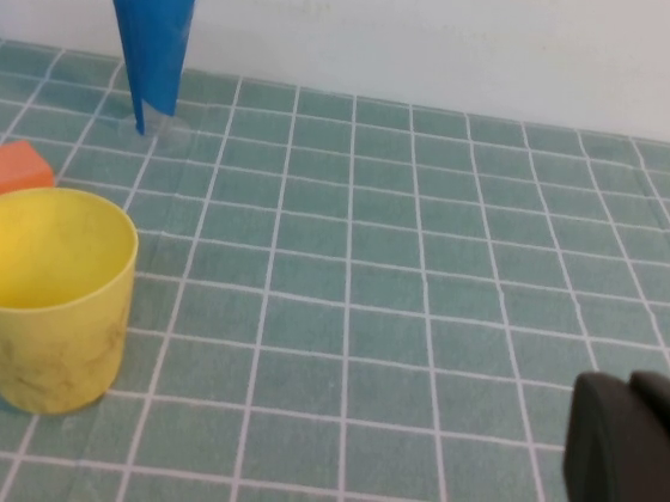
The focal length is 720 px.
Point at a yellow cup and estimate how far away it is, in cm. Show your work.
Location: (44, 294)
Endpoints: (46, 185), (46, 414)
Apparent size = 414 − 185 = 229 px
True size ≈ 9.3 cm
Distance = focal length × true size ÷ apparent size = 720 × 9.3 ÷ 229 = 29.2 cm
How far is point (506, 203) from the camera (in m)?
0.464
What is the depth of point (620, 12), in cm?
49.0
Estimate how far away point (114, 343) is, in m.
0.295
